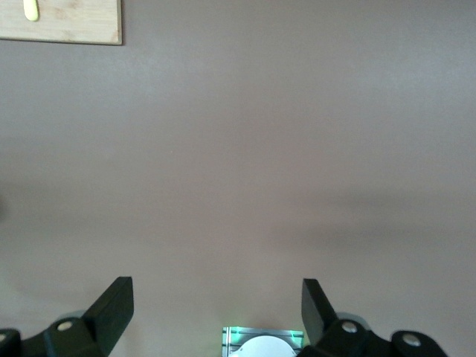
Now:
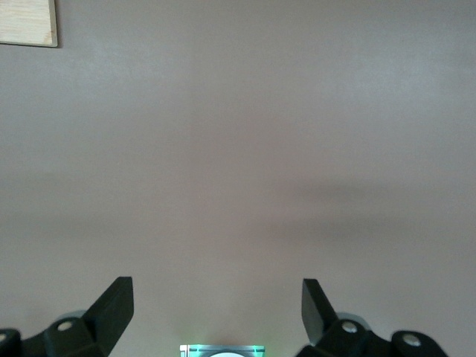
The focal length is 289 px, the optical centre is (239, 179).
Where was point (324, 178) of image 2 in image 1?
[367, 167]
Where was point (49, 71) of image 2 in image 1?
[113, 66]
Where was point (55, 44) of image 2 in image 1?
[120, 42]
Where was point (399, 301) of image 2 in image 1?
[442, 293]
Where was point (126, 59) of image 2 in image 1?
[181, 54]
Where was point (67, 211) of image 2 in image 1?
[123, 195]
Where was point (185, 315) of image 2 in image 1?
[228, 298]
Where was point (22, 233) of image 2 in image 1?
[84, 215]
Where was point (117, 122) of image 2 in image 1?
[171, 112]
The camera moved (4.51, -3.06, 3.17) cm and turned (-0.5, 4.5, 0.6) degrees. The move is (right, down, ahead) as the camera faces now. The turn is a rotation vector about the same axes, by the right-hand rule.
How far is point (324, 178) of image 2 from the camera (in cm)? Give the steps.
In image 1: (367, 167)
Lens distortion: small
With the camera's turn undone = (367, 167) rotated by (0.5, -4.5, -0.6) degrees = (341, 164)
Parallax in x = 341 - 324 = 17 px
Pixels from centre = 341 - 239 = 102 px
Depth = (focal length × move right - pixels from centre × move ahead) / parallax = (289 × 4.51 - 102 × 3.17) / 17 = (1303.39 - 323.34) / 17 = 980.05 / 17 = 57.6 cm
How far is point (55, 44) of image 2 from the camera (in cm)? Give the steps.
In image 1: (120, 42)
Lens distortion: small
With the camera's turn undone = (120, 42) rotated by (0.5, -4.5, -0.6) degrees = (90, 35)
Parallax in x = 90 - 55 = 35 px
Pixels from centre = 90 - 239 = -149 px
Depth = (focal length × move right - pixels from centre × move ahead) / parallax = (289 × 4.51 - (-149) × 3.17) / 35 = (1303.39 - (-472.33)) / 35 = 1775.72 / 35 = 50.7 cm
